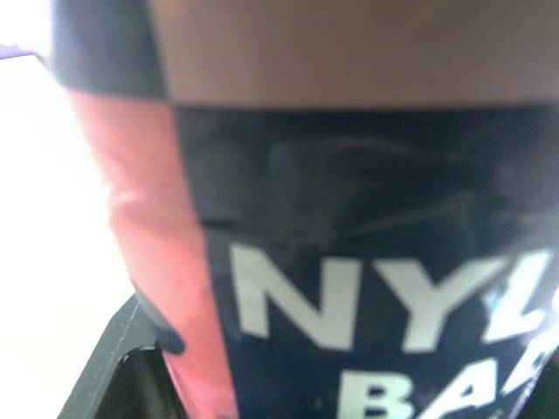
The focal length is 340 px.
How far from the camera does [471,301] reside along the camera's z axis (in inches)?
2.60

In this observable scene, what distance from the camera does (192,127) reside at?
0.192ft

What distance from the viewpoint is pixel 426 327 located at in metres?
0.069

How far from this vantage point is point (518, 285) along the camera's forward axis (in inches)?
2.58

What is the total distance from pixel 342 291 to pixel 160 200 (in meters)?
0.039

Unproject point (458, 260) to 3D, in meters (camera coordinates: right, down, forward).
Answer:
(0.032, 0.009, 0.062)

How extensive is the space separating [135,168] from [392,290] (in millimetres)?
54

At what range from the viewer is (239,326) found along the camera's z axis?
0.073 metres

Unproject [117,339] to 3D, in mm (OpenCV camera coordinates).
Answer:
(-32, 25, 67)

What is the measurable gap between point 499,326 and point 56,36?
0.326ft

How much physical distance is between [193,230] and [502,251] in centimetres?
5.7

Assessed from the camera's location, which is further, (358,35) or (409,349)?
(409,349)

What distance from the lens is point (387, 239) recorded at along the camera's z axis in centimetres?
6.1

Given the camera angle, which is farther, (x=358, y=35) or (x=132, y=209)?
(x=132, y=209)

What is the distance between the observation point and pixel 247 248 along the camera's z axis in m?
0.065

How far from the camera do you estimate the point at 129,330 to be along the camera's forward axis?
6.8 centimetres

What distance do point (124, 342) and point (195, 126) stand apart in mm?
44

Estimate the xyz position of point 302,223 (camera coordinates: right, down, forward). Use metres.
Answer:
(0.004, 0.002, 0.062)

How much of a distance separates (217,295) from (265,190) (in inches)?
1.01

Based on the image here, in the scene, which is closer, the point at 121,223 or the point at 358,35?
the point at 358,35

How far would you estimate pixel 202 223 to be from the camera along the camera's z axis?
0.066 meters
